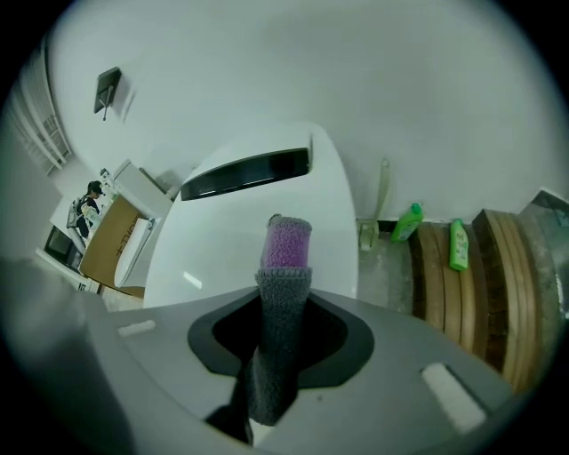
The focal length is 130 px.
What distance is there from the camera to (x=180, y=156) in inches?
19.53

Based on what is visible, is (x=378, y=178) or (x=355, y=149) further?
(x=378, y=178)

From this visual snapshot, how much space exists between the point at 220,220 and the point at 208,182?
0.090m

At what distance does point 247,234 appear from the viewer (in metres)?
0.167

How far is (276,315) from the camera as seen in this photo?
7.9 cm

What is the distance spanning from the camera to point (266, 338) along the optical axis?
0.080 metres

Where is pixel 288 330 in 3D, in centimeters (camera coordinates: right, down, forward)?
(0.3, 7.3, 7.7)

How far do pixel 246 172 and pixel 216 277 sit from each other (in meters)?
0.157

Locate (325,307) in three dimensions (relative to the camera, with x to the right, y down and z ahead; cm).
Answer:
(2.4, 5.0, 7.0)

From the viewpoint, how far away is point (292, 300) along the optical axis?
79mm

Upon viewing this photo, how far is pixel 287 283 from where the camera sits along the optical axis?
79 millimetres

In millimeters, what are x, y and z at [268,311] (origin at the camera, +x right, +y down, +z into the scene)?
(-11, 59, 81)

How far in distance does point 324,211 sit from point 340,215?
1.7cm

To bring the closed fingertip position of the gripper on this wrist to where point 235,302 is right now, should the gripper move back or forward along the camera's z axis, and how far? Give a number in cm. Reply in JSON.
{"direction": "back", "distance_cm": 3.3}

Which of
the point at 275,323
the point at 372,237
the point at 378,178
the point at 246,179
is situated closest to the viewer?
the point at 275,323

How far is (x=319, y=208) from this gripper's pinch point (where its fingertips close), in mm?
92

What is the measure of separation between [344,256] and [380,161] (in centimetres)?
36.4

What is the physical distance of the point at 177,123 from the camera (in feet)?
1.139

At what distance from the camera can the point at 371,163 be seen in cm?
33.2

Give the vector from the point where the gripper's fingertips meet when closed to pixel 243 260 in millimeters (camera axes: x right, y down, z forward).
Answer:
(-43, -8, 50)

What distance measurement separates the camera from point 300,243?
3.59 inches

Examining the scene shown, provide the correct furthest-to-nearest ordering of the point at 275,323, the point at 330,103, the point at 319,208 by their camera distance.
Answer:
the point at 330,103
the point at 319,208
the point at 275,323

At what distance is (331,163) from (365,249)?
48.5cm

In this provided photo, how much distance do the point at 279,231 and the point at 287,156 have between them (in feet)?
0.422

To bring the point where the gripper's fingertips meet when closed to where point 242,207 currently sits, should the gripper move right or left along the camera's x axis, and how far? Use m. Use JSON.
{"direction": "left", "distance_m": 0.053}

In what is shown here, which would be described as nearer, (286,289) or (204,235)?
(286,289)

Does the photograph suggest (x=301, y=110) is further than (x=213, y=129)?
No
